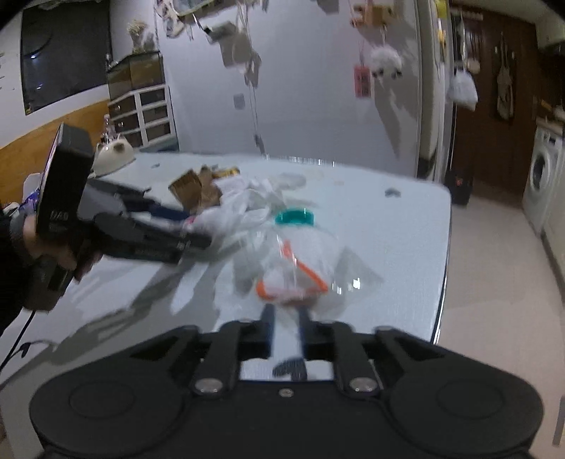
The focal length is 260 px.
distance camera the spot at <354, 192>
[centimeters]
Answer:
42.1
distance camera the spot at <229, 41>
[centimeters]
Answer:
77.0
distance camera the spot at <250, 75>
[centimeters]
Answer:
82.6
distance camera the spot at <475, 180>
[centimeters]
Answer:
224.3
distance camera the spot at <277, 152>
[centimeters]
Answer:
96.0
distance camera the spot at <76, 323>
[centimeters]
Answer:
22.1
